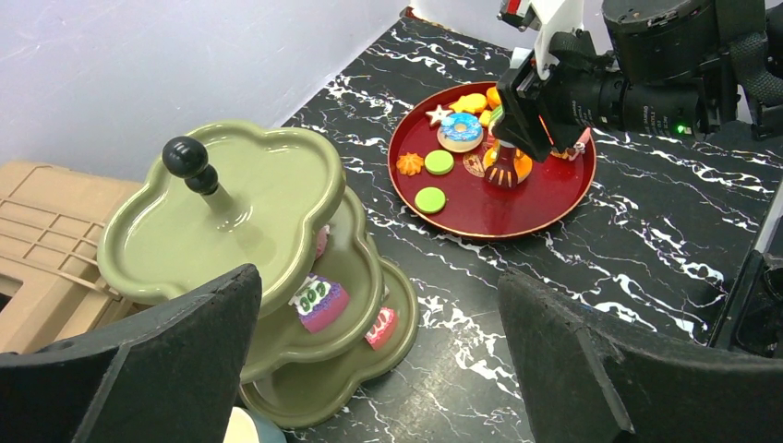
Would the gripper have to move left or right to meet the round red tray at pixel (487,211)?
Hmm, right.

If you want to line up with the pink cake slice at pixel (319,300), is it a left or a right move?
My answer: left.

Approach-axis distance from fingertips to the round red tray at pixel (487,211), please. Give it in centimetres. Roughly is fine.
About 30 cm.

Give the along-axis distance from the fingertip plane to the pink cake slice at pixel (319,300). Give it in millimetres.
Approximately 96 mm.

